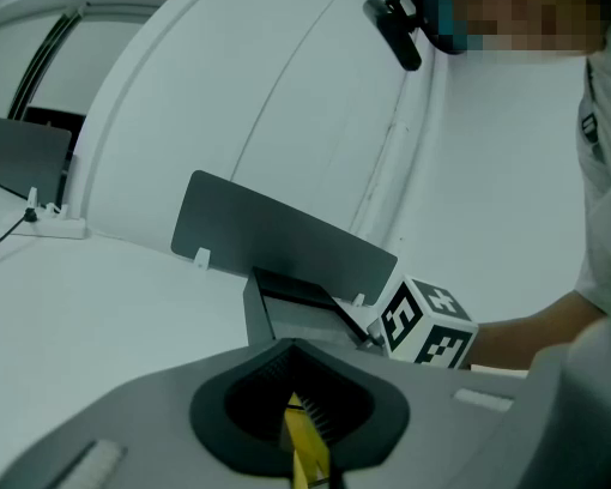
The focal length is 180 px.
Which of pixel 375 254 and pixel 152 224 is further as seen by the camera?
pixel 375 254

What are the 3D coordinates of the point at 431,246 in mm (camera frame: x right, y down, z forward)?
(623, 6, 802)

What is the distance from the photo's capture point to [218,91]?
454 mm

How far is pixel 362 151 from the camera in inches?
27.95

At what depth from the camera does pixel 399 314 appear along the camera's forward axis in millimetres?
160

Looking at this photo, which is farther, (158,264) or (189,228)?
(189,228)

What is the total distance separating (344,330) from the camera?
13.50 inches

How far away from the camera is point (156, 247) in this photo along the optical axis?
49.4cm

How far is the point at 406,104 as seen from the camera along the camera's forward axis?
671 mm

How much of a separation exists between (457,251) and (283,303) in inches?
34.61

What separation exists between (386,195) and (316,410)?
0.750m

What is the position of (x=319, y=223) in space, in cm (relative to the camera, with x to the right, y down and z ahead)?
(4.4, -6.6, 56.6)

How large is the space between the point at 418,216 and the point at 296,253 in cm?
68.7

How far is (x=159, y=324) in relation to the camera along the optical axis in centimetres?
21.6

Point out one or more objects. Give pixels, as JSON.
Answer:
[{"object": "thin yellow strip", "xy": [304, 448]}]

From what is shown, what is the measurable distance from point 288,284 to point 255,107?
0.583 m

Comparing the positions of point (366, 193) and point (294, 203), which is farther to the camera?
point (366, 193)

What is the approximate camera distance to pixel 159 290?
0.286 metres
